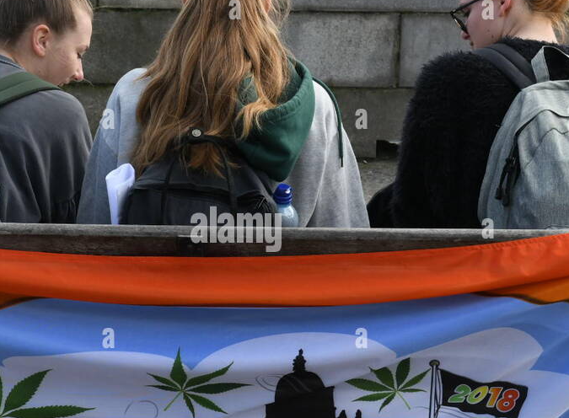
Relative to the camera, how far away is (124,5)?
6.91 meters

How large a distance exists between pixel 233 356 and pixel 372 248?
1.35 feet

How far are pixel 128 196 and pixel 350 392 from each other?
0.73 m

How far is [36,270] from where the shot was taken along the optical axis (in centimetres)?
295

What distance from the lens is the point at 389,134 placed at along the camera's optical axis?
7.21 m

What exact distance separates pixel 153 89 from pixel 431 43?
3883 millimetres

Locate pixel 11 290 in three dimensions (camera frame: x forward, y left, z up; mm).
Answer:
(2958, 628, -187)

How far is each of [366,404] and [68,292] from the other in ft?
2.45

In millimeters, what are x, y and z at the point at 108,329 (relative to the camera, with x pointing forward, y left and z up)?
(3000, 410, -281)

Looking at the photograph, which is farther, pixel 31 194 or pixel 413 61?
pixel 413 61

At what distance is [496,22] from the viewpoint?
368 centimetres

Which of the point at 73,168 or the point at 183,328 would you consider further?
the point at 73,168

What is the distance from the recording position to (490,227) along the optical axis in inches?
124

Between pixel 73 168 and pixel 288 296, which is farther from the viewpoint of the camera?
pixel 73 168

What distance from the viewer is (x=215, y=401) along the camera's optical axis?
3.04 m

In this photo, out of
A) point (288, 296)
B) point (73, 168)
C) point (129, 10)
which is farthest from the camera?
point (129, 10)

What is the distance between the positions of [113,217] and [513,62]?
1.14 m

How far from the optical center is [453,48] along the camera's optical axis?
6.95 meters

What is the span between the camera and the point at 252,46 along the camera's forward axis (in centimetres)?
329

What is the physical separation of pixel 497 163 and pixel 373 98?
12.5 feet

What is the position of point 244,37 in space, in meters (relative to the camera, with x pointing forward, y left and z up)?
(3.29, 0.10, 0.43)

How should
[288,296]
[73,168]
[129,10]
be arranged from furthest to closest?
1. [129,10]
2. [73,168]
3. [288,296]

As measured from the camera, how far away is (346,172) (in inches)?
141
